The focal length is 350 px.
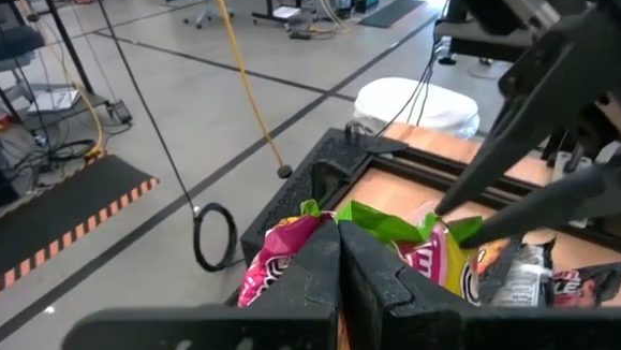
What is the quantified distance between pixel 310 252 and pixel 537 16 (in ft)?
0.463

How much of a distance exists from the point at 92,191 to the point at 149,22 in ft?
11.103

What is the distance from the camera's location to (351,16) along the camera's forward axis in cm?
422.0

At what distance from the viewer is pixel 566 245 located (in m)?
0.482

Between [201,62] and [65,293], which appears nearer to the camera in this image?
[65,293]

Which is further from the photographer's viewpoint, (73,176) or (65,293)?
(73,176)

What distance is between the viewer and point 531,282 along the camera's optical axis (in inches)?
12.49

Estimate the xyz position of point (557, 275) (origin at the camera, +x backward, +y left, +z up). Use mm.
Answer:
(-334, -239, -97)

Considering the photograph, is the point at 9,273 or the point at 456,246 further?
the point at 9,273

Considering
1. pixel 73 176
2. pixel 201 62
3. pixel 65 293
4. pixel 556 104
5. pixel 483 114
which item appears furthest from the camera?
pixel 201 62

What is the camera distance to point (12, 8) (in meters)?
2.044

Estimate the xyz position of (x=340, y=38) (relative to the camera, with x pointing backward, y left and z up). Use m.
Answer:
(-3.711, -0.317, 1.454)

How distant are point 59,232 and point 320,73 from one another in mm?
2219

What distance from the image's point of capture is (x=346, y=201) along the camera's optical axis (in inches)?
22.35

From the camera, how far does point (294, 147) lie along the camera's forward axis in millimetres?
2190

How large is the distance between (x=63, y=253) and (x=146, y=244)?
0.384 metres

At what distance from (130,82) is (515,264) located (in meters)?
3.366

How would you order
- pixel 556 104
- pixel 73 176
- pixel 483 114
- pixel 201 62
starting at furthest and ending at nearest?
pixel 201 62, pixel 483 114, pixel 73 176, pixel 556 104

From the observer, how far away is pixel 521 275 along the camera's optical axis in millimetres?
329

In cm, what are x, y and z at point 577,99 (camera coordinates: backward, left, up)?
(-12.2, -9.4, 2.7)

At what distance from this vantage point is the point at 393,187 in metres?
0.593

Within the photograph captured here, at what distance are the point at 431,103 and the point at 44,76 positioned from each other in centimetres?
294.8

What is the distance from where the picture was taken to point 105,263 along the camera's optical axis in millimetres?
1536
